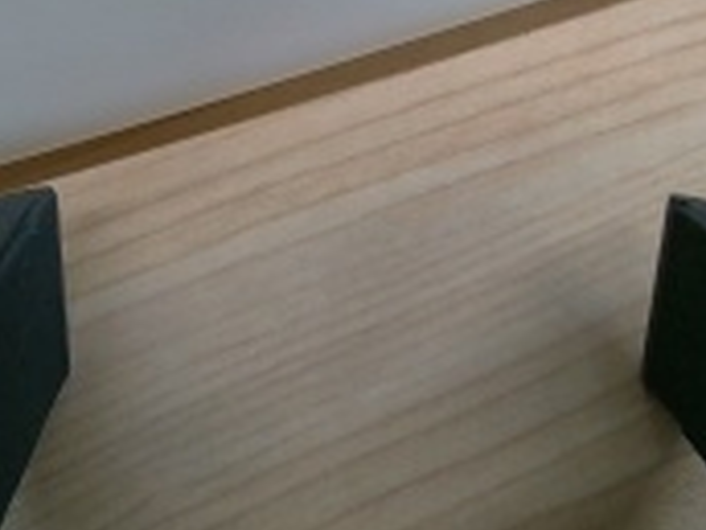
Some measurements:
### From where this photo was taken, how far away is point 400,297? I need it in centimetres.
11.1 cm.

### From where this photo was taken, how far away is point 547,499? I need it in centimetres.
10.2 cm.

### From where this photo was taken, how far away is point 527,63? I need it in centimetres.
12.8 cm.

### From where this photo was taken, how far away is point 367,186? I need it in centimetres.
11.7 cm.

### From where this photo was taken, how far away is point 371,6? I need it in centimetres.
10.7 cm.

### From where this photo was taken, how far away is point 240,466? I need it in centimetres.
10.1 cm.

